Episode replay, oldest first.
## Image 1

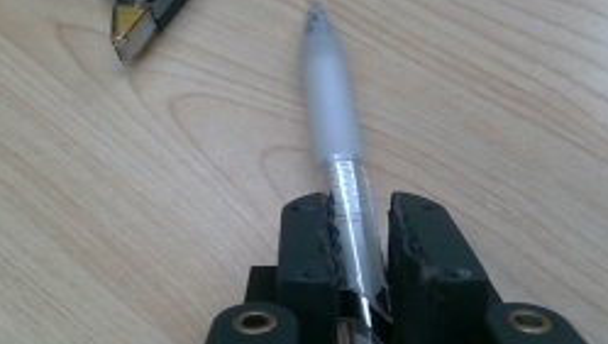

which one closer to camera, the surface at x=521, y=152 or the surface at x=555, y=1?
the surface at x=521, y=152
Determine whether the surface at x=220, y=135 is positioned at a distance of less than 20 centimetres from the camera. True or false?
true
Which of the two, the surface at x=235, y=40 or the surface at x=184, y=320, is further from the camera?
the surface at x=235, y=40
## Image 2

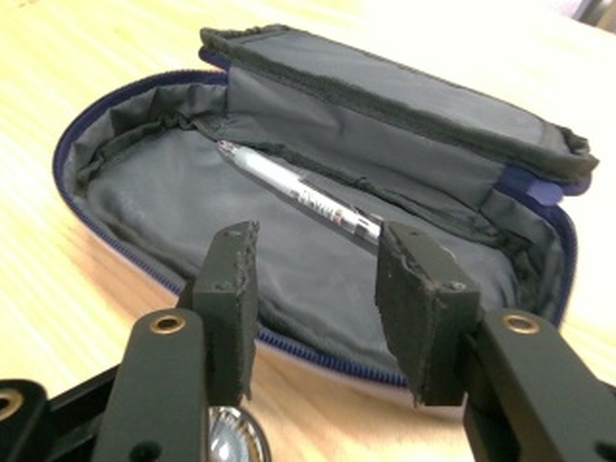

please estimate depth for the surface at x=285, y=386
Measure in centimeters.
16.9 centimetres
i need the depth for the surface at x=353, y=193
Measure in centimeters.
21.7 centimetres
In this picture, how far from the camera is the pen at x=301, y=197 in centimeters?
21.2 centimetres
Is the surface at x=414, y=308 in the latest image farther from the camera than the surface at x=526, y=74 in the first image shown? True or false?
false
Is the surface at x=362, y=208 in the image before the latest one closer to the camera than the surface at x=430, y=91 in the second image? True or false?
true
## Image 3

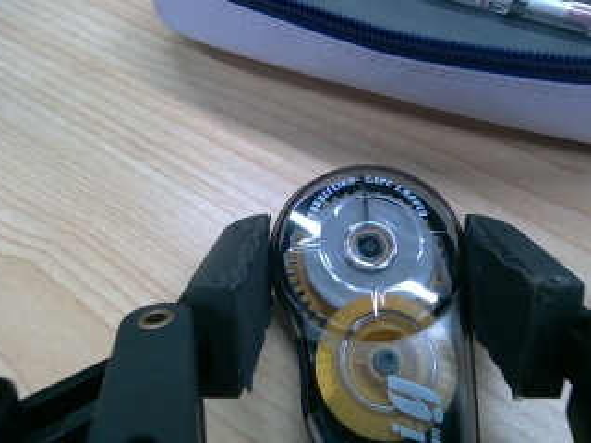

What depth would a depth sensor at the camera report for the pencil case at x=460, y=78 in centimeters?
10.3 centimetres
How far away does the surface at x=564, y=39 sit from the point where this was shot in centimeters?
14.3 centimetres
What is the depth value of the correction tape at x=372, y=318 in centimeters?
8.0 centimetres
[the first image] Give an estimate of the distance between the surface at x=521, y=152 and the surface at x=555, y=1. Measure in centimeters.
5.6 centimetres
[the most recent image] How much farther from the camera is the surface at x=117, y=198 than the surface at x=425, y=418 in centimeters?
6.6 centimetres
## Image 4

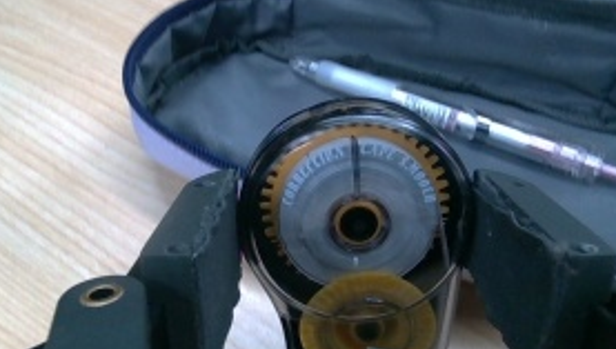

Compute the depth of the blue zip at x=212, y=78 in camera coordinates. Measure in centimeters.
22.7 centimetres
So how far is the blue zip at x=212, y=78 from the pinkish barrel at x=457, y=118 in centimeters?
11.2 centimetres
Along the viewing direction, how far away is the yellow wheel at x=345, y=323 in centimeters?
9.2 centimetres
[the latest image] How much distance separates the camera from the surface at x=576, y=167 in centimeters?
18.2 centimetres
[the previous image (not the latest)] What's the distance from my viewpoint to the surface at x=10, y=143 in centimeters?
15.5 centimetres
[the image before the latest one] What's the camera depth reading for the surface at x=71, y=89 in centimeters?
16.8 centimetres
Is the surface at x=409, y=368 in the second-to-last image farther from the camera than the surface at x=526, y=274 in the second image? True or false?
false
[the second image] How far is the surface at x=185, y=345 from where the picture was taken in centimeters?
6.3 centimetres
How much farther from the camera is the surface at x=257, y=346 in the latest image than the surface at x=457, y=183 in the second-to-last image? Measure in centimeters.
3.5 centimetres
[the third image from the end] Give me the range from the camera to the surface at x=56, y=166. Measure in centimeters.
17.0 centimetres
